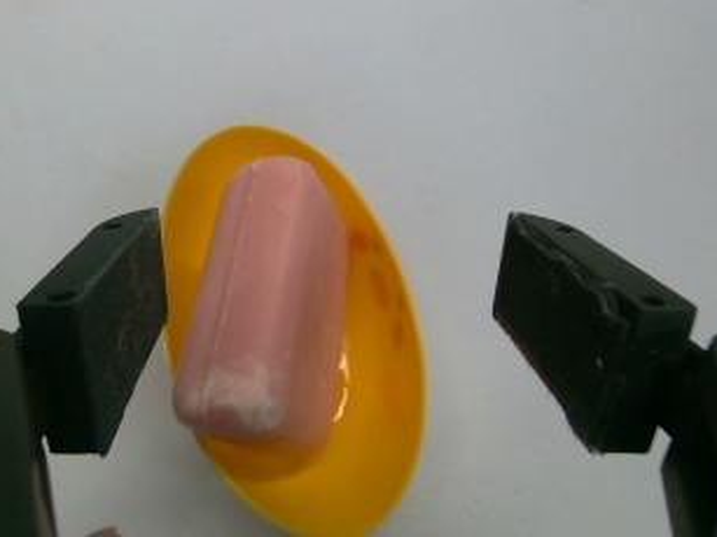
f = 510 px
**How long is the pink block at (255, 379), measured along its longest visible side? Tell me briefly.**
It's about 72 millimetres long.

**What's the z-distance of the pink block at (255, 379) from the camera? Tell me briefly.**
Approximately 113 millimetres.

